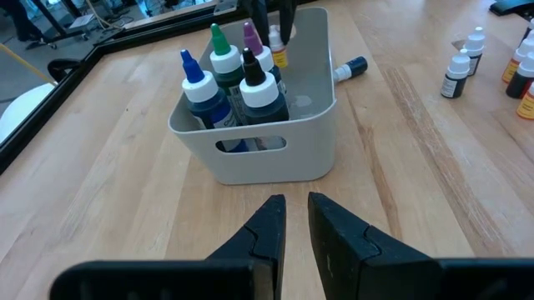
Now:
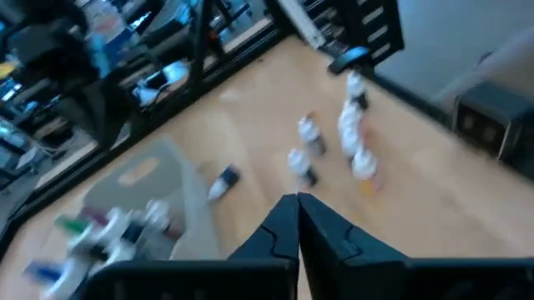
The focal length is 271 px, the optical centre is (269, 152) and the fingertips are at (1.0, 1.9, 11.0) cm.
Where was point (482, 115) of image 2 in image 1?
out of view
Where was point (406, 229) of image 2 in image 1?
out of view
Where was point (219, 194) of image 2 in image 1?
[341, 78]
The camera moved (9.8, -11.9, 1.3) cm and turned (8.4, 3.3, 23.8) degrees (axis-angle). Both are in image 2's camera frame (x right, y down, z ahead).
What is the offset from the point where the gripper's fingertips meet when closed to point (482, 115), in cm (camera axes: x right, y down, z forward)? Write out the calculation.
In image 1: out of view, so can't triangulate
Estimated depth ≈ 19.4 cm
Right of the camera ≈ 15.5 cm
Down from the camera ≈ -2.7 cm
Offset = (right, down, depth) - fingertips = (15.5, -2.7, 19.4) - (1.0, 1.9, 11.0) = (14.5, -4.6, 8.4) cm
Would closing now pinch that exact spot? no
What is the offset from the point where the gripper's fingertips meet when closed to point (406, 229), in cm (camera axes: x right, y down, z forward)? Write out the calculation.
In image 1: out of view, so can't triangulate
Estimated depth ≈ 21.6 cm
Right of the camera ≈ 11.1 cm
Down from the camera ≈ 6.2 cm
Offset = (right, down, depth) - fingertips = (11.1, 6.2, 21.6) - (1.0, 1.9, 11.0) = (10.1, 4.3, 10.6) cm
Would closing now pinch that exact spot? no
